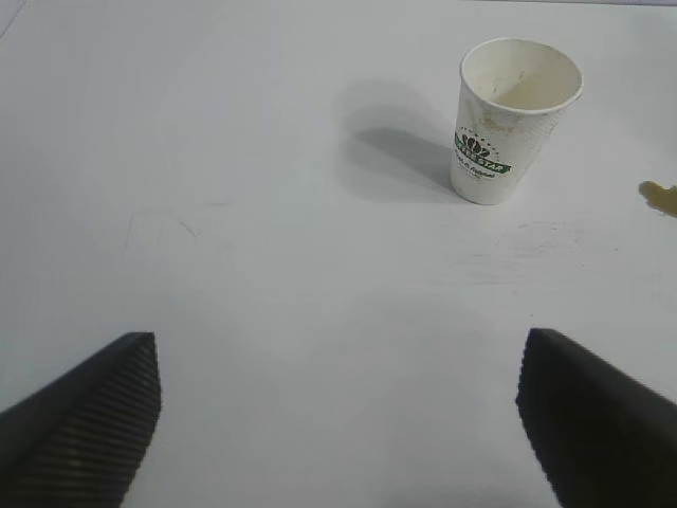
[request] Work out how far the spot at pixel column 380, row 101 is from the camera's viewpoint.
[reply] 53.7 centimeters
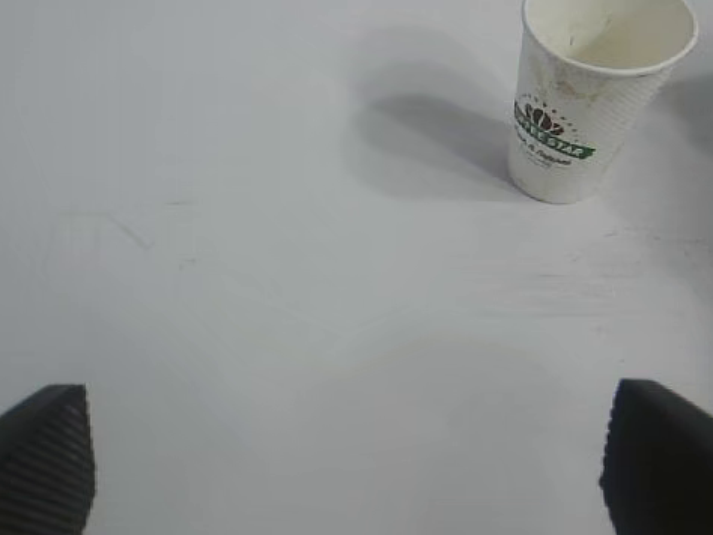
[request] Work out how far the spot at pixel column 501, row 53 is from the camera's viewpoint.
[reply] 53.9 centimeters
